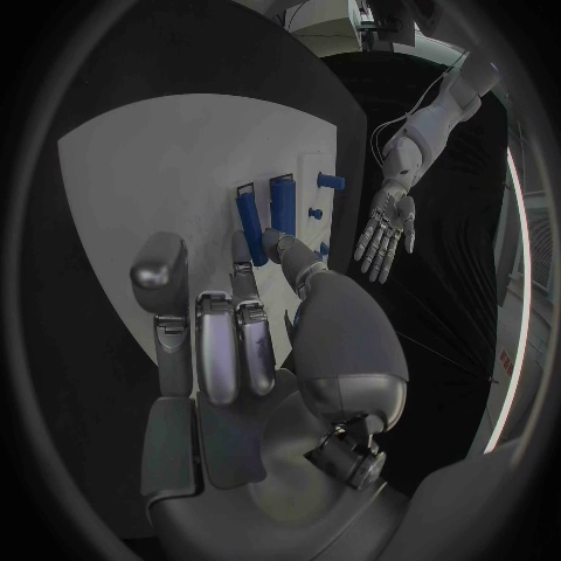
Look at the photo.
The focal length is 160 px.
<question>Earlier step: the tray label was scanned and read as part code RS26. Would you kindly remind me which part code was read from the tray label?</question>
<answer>The part code read from the tray label was RS26.</answer>
<question>Estimate the camera's range to the spot at x=181, y=215.</question>
<answer>I'd say 0.103 meters.</answer>
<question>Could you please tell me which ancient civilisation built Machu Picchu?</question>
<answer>The Inca</answer>
<question>Distance of the thin bar at x=247, y=214 from the lens?</question>
<answer>0.127 meters from the camera.</answer>
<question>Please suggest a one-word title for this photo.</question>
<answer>Robotics</answer>
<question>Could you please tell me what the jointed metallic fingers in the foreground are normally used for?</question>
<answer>Gripping and handling objects</answer>
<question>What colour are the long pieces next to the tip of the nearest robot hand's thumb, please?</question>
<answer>Blue</answer>
